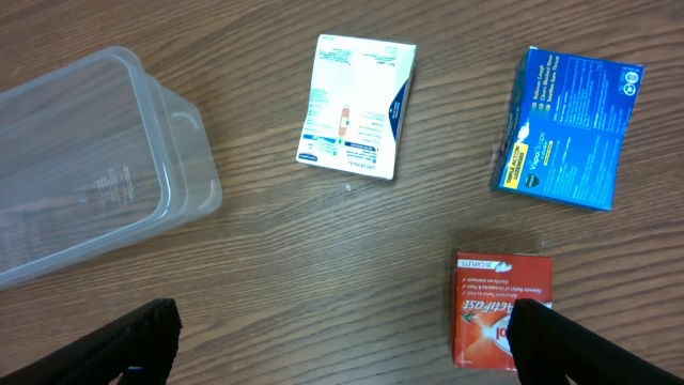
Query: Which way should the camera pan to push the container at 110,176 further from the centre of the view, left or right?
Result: right
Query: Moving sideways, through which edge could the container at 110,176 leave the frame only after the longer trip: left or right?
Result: right
